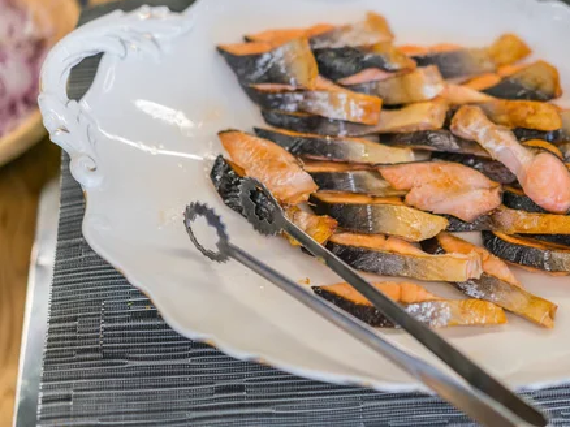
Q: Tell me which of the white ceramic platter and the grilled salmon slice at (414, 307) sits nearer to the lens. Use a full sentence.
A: Comparing how far the white ceramic platter and the grilled salmon slice at (414, 307) are from the camera, the nearer is the grilled salmon slice.
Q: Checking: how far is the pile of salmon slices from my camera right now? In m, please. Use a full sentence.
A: The distance between the lens and the pile of salmon slices is 0.764 m.
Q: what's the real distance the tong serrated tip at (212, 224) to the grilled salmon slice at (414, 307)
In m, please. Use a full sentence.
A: The Euclidean distance from the tong serrated tip at (212, 224) to the grilled salmon slice at (414, 307) measures 0.133 m.
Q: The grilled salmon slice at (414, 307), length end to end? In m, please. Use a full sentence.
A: Judging from the image, the grilled salmon slice at (414, 307) is about 0.115 m long.
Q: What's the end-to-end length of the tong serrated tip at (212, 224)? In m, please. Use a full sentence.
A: The longest side of the tong serrated tip at (212, 224) is approximately 0.042 m.
